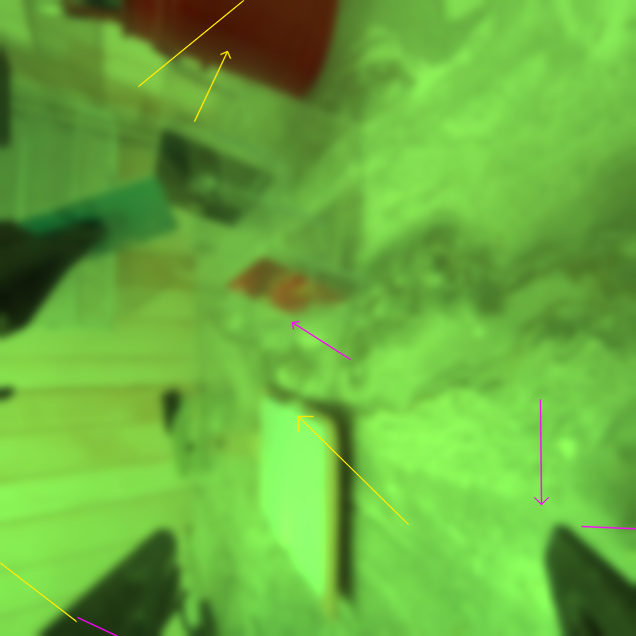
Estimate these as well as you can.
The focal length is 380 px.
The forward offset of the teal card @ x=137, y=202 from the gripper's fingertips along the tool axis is 12 centimeters.
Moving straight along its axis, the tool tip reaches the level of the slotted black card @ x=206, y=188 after 17 centimeters.
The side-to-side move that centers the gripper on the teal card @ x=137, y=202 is 10 centimeters left.
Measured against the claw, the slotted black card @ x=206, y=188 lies left.
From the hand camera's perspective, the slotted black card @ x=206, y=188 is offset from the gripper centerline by 6 centimeters up.
